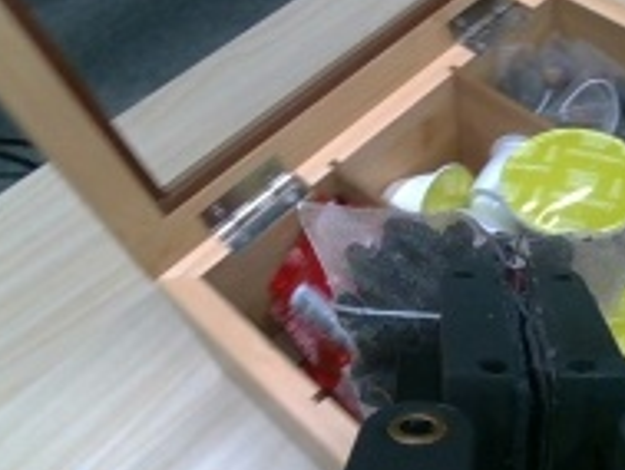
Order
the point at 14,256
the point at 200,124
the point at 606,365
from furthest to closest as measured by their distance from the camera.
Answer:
the point at 14,256 → the point at 200,124 → the point at 606,365

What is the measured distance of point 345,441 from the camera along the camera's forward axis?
0.728 feet

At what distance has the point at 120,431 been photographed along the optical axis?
0.327m

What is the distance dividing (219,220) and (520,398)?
21.7 centimetres

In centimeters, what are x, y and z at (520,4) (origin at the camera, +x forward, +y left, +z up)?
(32.9, -9.7, 10.7)

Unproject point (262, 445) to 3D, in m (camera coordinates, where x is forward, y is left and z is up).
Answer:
(0.308, 0.020, -0.089)

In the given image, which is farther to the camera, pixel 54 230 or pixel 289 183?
pixel 54 230

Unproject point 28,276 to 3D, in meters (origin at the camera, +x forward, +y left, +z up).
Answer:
(0.393, 0.140, -0.022)

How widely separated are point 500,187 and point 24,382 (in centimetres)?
23.7

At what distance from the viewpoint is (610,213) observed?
23.5cm

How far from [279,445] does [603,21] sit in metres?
0.236

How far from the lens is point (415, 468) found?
65 mm

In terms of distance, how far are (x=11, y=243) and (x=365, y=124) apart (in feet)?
0.696

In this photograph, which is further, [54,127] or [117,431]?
[117,431]

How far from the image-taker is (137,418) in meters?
0.329

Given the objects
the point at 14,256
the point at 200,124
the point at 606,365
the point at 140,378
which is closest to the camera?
the point at 606,365

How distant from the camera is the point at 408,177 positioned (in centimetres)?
32.3

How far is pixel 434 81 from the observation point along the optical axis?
309mm

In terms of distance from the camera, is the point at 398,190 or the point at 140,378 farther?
the point at 140,378

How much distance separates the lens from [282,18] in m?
0.308

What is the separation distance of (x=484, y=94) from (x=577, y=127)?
0.042 m

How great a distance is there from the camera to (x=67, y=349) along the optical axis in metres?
0.360

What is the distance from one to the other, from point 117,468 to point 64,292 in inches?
4.02
